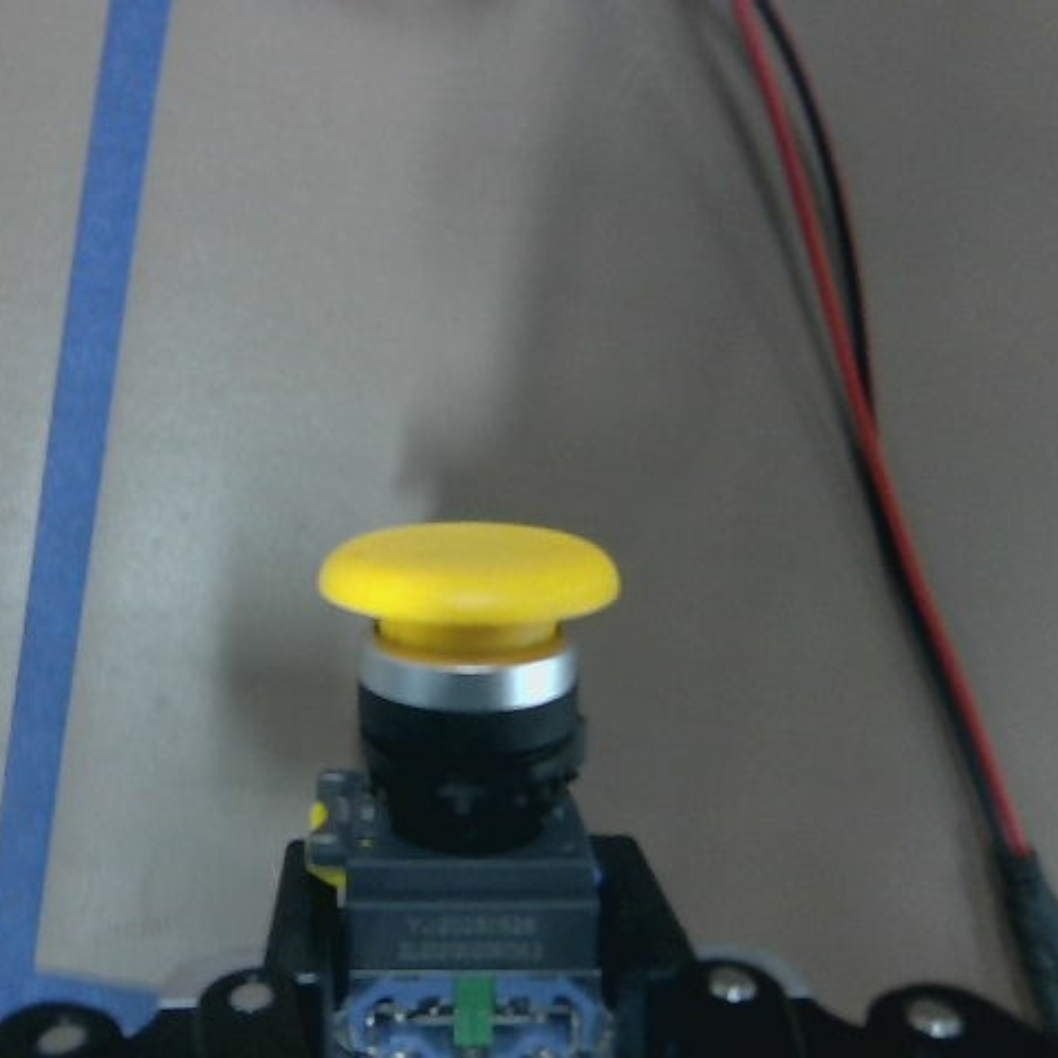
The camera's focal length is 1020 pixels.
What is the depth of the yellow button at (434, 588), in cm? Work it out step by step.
Real size: about 4.1 cm
Opposite edges: (320, 588), (618, 588)
Apparent size = 618 - 320 = 298 px
Distance from the camera = focal length * real size / apparent size = 1020 * 4.1 / 298 = 14.0 cm
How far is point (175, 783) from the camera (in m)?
0.192
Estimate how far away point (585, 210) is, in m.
0.179
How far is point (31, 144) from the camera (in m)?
0.176
